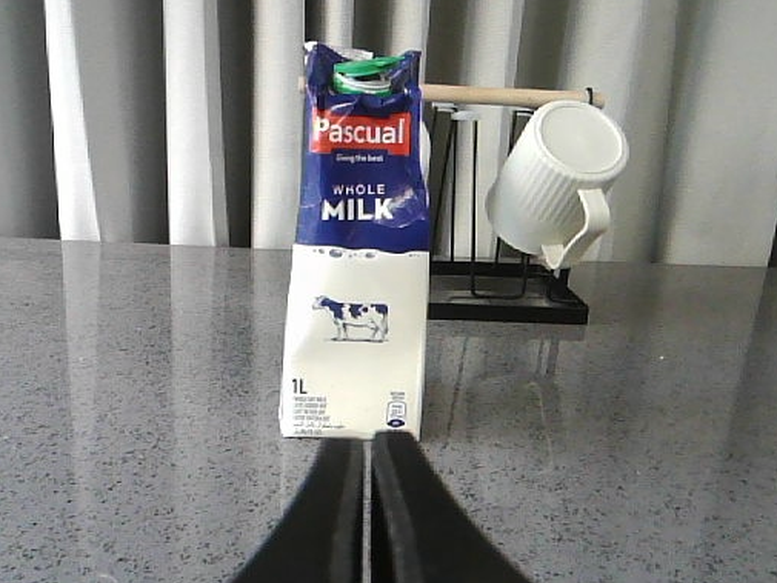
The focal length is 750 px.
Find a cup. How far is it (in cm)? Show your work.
Pixel: (545, 200)
Endpoints: (523, 251), (602, 114)
Span in the image = sqrt((602 - 523)^2 + (251 - 114)^2) = 158 px
Physical span ≈ 11.7 cm
Distance from the camera = focal length * physical span / span in the image = 750 * 11.7 / 158 = 55.5 cm
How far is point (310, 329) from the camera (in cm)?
37.4
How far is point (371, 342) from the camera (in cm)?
37.9
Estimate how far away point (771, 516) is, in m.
0.361
